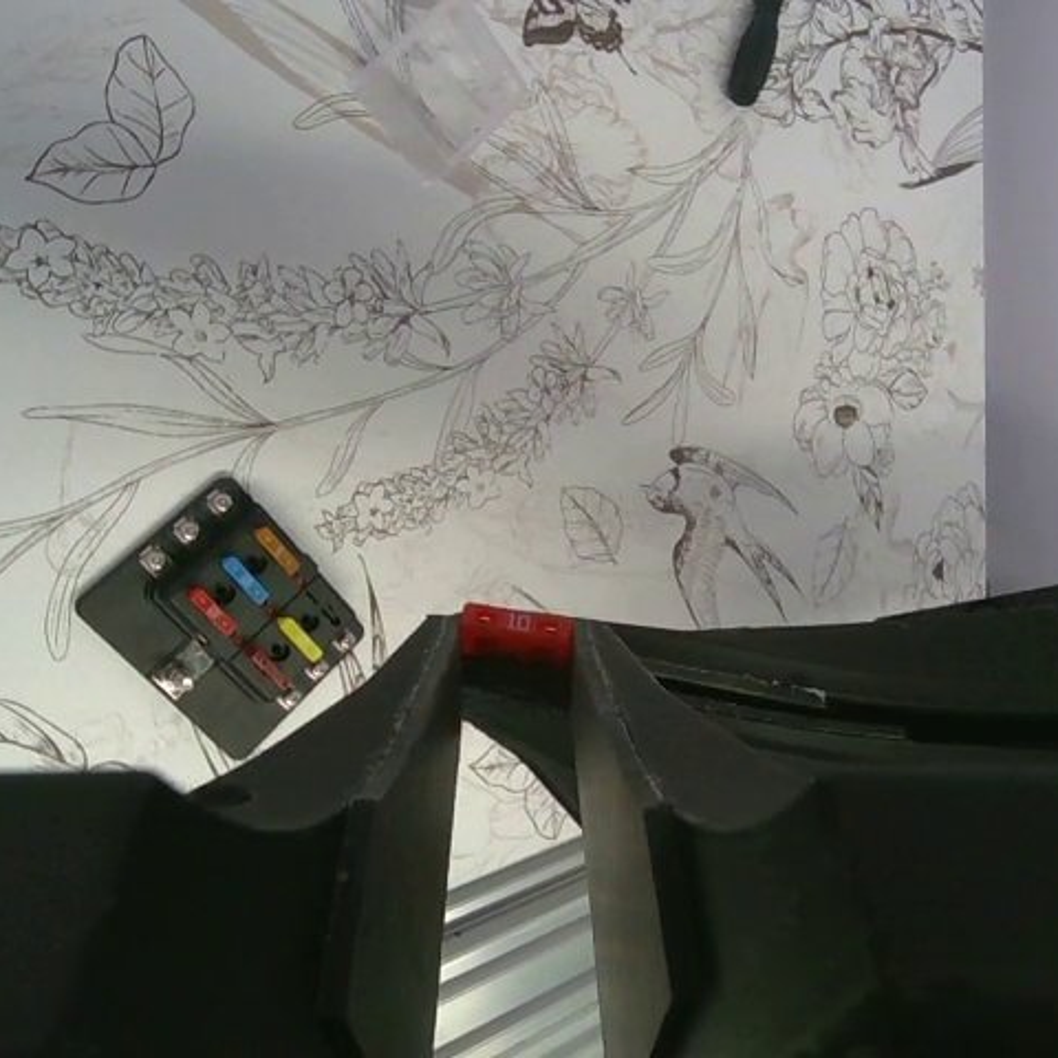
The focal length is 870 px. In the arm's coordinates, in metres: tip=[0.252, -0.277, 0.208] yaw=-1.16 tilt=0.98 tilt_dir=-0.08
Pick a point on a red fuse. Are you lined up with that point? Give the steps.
Red fuse: at (492, 629)
Spot straight below the gripper: (488, 635)
Offset right in the image ≈ -0.001 m
Offset up in the image ≈ 0.001 m
Image right, in the arm's axes = (cos(yaw), sin(yaw)) = (cos(-1.16), sin(-1.16)) = (0.399, -0.917)
Image up, in the arm's axes = (-sin(yaw), cos(yaw)) = (0.917, 0.399)
Move = offset right × image right + offset up × image up = -0.001 × (0.399, -0.917) + 0.001 × (0.917, 0.399) = (0.001, 0.001) m
Goal = tip + move = (0.252, -0.277) + (0.001, 0.001) = (0.253, -0.276) m
Distance to move = √(0.001² + 0.001²) = 0.001 m
Lined up (within 0.02 m)? 0.001 < 0.02, so yes
